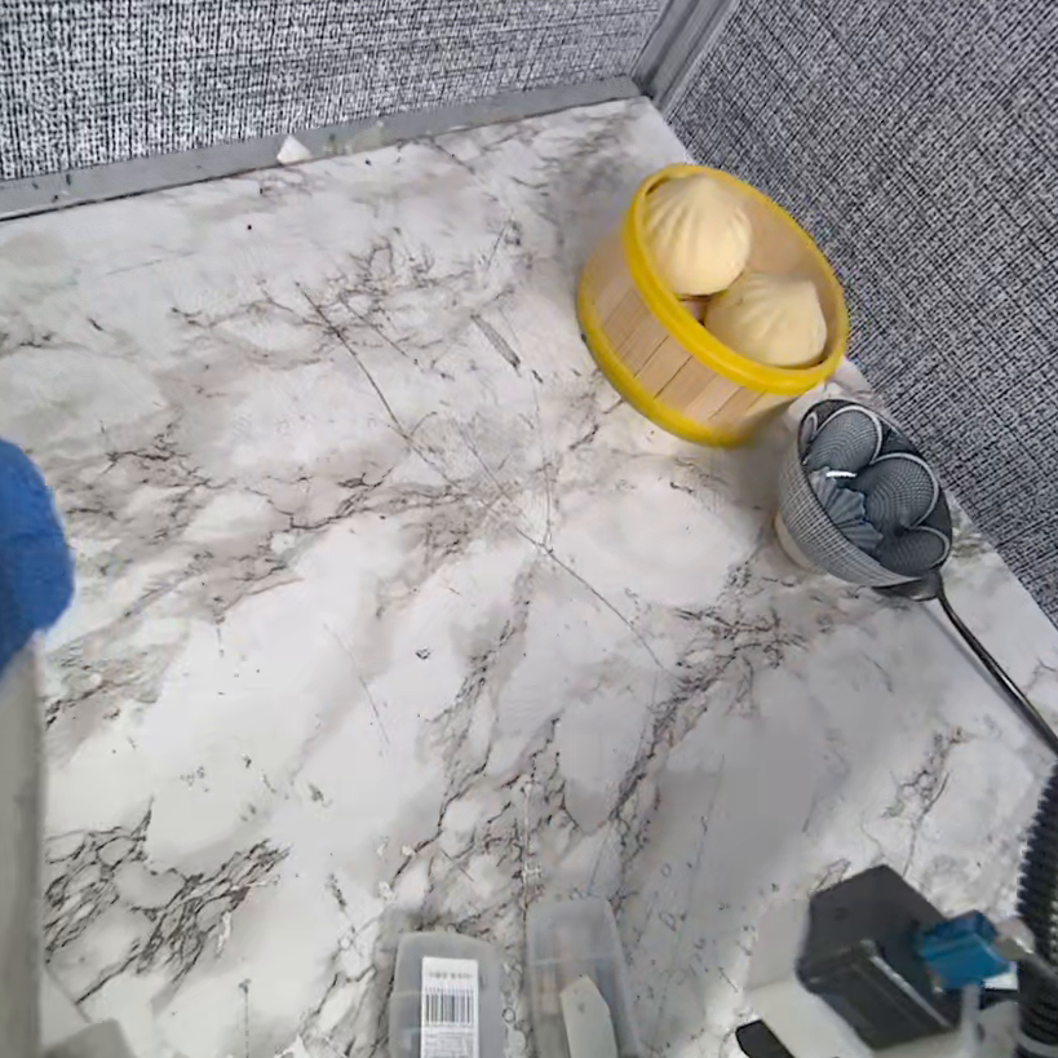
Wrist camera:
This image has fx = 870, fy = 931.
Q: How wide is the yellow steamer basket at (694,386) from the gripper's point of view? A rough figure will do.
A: 0.14m or so.
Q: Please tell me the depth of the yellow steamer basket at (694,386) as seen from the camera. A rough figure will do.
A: The depth is 0.52m.
